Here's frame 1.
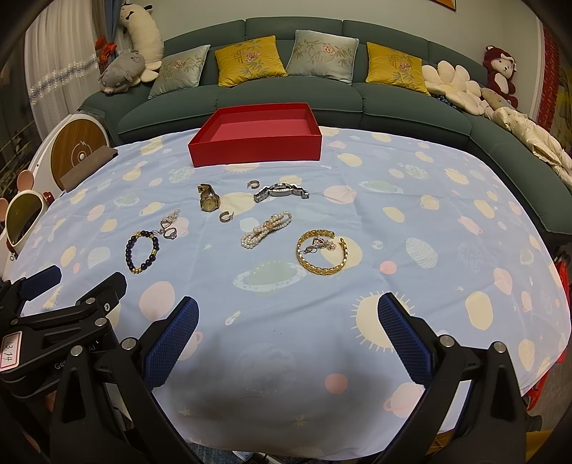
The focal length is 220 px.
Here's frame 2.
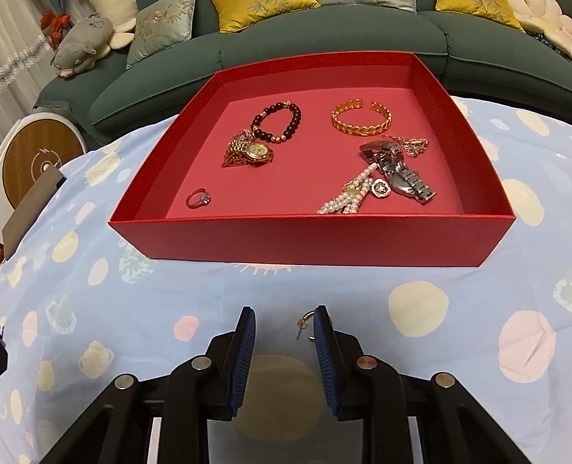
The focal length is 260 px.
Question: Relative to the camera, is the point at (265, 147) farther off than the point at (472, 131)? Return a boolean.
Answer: True

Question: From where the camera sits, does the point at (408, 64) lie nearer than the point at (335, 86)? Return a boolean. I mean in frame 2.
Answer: True

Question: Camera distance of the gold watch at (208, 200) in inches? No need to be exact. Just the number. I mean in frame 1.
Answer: 11

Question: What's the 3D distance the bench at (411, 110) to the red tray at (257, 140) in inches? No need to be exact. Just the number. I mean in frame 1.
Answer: 37

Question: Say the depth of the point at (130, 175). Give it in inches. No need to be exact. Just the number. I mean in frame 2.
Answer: 11

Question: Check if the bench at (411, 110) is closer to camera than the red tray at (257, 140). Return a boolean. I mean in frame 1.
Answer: False

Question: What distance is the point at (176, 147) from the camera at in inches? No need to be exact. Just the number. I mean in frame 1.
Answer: 18

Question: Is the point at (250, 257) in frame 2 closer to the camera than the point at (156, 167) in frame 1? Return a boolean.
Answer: True

